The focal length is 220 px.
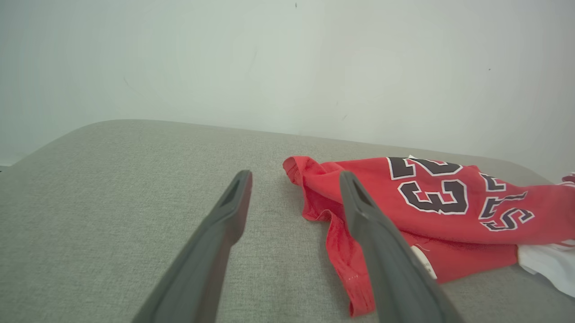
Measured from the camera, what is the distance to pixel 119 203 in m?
0.225

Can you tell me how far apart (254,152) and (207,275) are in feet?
0.953

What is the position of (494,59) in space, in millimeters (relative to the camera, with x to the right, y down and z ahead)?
(577, -309, 569)

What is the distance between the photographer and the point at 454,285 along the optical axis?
20.1 centimetres

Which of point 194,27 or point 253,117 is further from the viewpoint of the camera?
point 253,117

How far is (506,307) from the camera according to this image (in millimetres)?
191

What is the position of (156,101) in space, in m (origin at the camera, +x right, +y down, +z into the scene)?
(-0.347, -0.182, 0.564)

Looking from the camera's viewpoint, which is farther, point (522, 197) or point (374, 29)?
point (374, 29)

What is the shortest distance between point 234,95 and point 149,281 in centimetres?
49.8

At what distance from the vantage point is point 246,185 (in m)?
0.094

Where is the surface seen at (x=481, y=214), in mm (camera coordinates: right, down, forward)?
(214, 49, 229)

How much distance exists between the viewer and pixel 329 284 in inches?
7.31

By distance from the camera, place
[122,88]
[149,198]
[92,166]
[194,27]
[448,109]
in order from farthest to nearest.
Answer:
[448,109]
[122,88]
[194,27]
[92,166]
[149,198]

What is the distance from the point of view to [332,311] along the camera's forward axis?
17.1 centimetres

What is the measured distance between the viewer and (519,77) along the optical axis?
0.598 metres

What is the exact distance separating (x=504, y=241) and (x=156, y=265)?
0.334m

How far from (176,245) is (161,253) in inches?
0.53

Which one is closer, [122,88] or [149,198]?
[149,198]

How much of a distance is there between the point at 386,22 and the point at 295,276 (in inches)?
23.76

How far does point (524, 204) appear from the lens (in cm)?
23.5

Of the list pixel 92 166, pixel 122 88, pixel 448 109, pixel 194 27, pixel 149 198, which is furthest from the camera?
pixel 448 109

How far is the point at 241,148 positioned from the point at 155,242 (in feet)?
0.636

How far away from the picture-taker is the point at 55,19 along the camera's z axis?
1.487 feet
